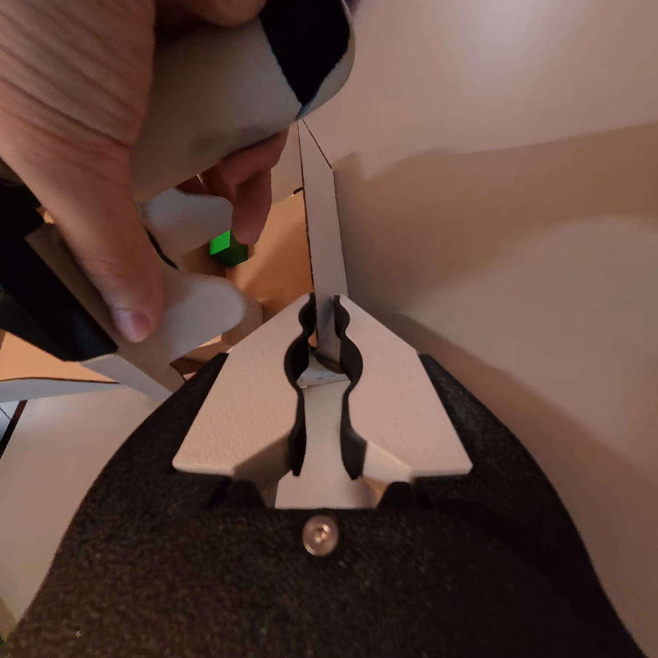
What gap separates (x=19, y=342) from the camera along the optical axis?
181 millimetres

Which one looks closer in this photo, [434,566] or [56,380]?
[434,566]

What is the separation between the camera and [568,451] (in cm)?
11.7

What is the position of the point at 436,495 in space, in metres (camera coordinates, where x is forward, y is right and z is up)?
(0.060, 0.021, -0.033)

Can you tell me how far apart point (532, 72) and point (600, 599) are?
9.26 inches

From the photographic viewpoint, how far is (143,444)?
6.8 centimetres

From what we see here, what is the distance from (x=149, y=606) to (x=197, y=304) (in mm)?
89

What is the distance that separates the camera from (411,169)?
18.9 cm

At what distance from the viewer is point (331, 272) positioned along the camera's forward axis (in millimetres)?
157

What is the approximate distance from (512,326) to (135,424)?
273 mm

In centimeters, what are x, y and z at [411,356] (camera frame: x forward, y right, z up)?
(9.6, 2.6, -0.9)

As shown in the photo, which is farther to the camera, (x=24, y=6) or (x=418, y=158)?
(x=418, y=158)

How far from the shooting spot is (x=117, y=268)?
83 mm

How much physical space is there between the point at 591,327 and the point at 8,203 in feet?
0.647

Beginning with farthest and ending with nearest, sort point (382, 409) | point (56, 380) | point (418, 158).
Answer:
point (418, 158) > point (56, 380) > point (382, 409)

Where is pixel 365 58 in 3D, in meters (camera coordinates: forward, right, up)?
(0.242, 0.029, 0.218)

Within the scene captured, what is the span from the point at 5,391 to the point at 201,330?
0.118 meters

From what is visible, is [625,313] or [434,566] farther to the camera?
[625,313]

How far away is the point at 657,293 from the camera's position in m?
0.119

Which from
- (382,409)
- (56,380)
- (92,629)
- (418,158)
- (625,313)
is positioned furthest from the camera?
(418,158)

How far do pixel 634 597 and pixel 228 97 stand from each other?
199 millimetres

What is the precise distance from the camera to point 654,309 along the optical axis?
0.118 metres

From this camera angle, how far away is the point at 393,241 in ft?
0.592
